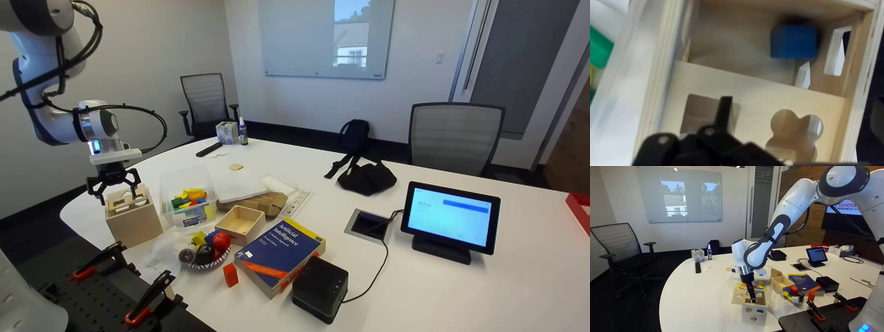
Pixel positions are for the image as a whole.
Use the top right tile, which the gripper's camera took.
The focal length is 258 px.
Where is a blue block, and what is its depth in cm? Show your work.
Location: (795, 41)
Edges: (794, 25), (794, 58)
Size in pixels = 58 - 25 = 33 px
Actual size ≈ 3.1 cm
Depth = focal length × actual size / size in pixels = 258 × 3.1 / 33 = 24.2 cm
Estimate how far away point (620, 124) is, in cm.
28.1
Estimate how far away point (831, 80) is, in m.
0.206
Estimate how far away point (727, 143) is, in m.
0.105
